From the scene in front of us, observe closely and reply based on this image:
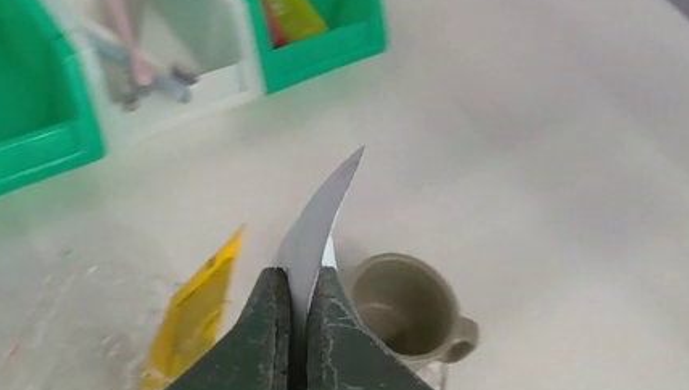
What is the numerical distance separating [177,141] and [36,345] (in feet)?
0.560

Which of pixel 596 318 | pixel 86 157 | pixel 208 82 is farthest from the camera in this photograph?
pixel 596 318

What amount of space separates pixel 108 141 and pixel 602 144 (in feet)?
1.341

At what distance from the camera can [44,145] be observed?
39.8cm

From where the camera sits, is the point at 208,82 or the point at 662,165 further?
the point at 662,165

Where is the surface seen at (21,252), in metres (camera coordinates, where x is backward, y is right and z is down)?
(-0.403, -0.193, 0.034)

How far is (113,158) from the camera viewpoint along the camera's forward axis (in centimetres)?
45.8

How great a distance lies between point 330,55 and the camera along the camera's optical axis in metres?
0.512

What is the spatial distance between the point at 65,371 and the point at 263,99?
0.247 metres

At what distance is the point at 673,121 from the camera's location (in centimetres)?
64.8

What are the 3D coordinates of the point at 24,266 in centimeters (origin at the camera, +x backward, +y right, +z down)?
(-39.8, -18.9, 4.2)

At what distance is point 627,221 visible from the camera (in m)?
0.557

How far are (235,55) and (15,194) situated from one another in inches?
6.67

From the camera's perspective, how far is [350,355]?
94 mm

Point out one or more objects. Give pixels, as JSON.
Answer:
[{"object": "white tube", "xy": [324, 211]}]

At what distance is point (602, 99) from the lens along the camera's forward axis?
0.641 meters

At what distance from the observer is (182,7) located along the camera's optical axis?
506mm

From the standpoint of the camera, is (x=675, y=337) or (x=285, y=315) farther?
(x=675, y=337)
